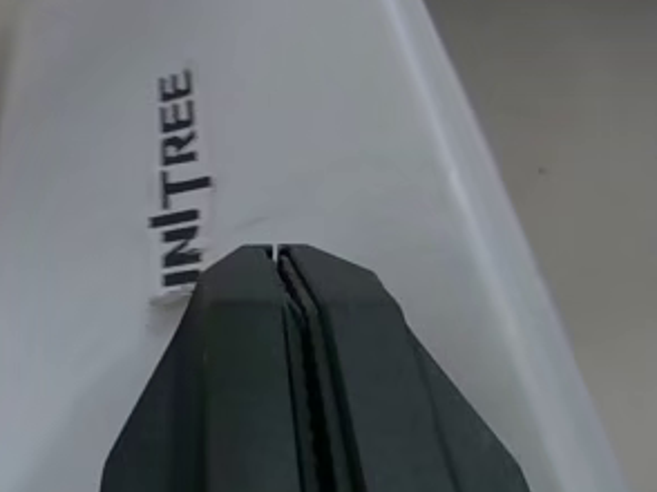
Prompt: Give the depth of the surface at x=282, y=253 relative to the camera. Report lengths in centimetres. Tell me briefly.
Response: The depth is 9.1 cm.

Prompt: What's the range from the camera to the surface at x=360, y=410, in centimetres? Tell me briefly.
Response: Depth: 6.8 cm.

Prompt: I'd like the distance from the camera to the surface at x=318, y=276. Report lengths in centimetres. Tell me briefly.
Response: Close to 8.4 cm.

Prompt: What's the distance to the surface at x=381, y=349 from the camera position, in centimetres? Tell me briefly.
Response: Roughly 7.4 cm from the viewpoint.

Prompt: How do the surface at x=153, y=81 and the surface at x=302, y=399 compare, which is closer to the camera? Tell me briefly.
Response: The surface at x=302, y=399 is nearer the lens.

